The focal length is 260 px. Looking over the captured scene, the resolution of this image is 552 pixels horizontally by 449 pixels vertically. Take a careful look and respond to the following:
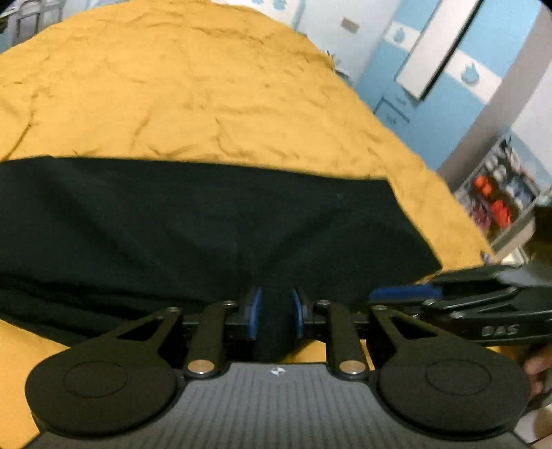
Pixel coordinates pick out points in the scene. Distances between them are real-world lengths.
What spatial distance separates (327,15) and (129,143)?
6.441ft

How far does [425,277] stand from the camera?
0.913 ft

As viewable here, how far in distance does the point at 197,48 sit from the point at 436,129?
1426 mm

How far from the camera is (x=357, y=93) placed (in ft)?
6.402

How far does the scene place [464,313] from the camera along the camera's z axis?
0.373ft

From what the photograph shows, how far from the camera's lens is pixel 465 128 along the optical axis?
3.685 ft

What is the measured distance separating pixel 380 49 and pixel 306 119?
6.169 feet

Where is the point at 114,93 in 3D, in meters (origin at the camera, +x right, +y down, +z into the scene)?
(-0.298, -0.252, 0.353)

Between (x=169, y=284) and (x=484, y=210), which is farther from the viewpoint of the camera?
(x=484, y=210)

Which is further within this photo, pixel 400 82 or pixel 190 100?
pixel 400 82

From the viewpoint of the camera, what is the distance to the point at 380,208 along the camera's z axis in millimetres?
340

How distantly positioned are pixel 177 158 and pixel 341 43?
2043mm

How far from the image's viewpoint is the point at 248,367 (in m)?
0.061

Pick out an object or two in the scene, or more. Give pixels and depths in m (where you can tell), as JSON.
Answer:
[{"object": "bedspread", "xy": [193, 86], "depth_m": 0.459}, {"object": "black pants", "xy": [193, 221]}]

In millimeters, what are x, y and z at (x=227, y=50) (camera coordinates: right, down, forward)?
(-177, -656, 759)

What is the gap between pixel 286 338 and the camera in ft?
0.551

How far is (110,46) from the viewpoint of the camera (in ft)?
1.715

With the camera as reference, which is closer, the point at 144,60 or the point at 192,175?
the point at 192,175
